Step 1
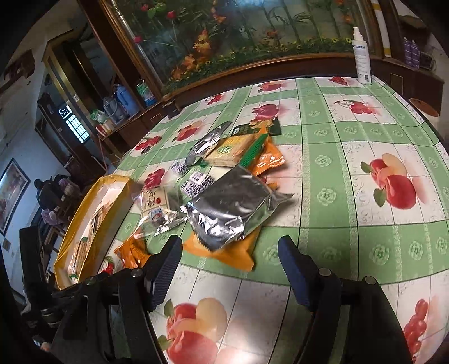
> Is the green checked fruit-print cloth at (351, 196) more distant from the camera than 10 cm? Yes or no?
Yes
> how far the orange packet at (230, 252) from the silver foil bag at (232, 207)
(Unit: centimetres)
About 4.2 cm
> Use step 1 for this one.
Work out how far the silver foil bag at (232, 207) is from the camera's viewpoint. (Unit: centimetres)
About 15.2 cm
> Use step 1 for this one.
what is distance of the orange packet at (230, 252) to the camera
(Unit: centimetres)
About 15.3 cm
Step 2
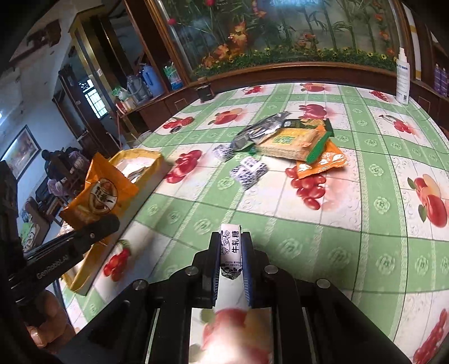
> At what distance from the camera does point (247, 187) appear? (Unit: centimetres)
About 21.4 cm
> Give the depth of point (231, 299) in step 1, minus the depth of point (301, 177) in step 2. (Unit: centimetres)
-5.7 cm
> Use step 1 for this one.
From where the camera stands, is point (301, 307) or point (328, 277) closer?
Point (328, 277)
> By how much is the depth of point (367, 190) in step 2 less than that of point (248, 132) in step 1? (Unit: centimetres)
13.1 cm
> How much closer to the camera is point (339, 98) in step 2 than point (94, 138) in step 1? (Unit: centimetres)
141.2 cm
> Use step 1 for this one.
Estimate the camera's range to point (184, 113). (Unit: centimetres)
About 55.6 cm
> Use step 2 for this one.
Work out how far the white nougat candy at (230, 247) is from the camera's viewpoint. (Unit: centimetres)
About 10.9 cm
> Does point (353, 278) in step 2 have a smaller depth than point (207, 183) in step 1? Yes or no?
Yes
